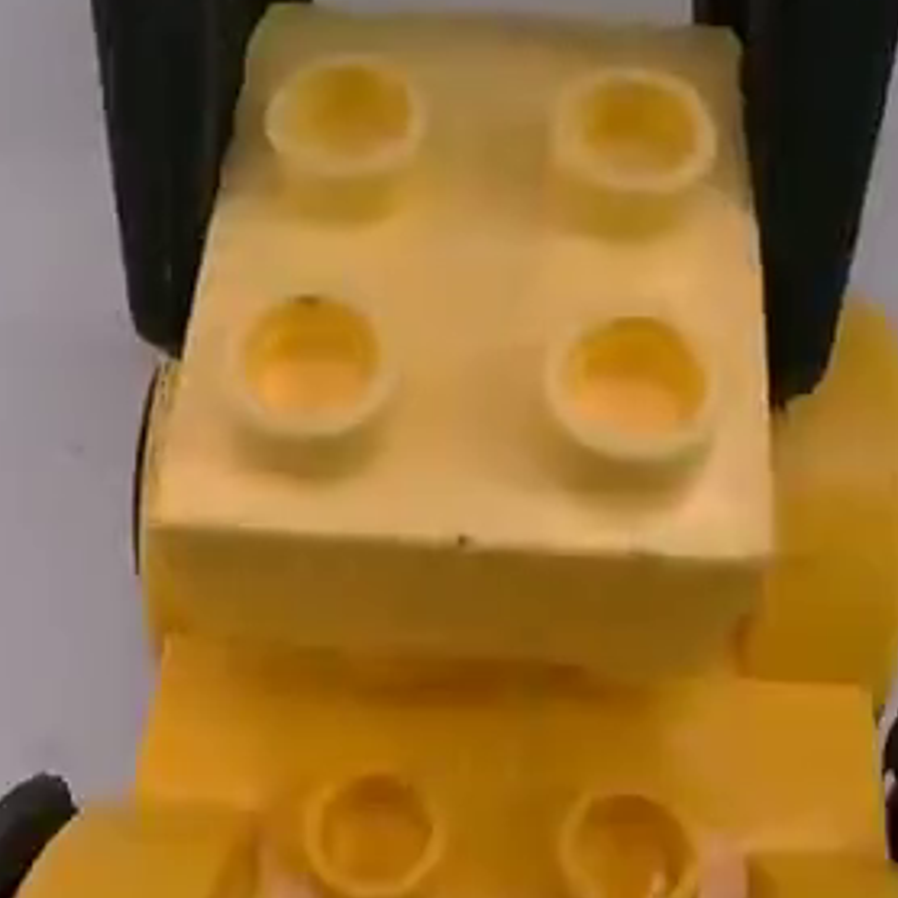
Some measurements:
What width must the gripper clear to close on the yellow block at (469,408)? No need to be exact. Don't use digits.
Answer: thirty-three millimetres
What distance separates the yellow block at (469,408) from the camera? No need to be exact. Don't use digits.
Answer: seventy-one millimetres
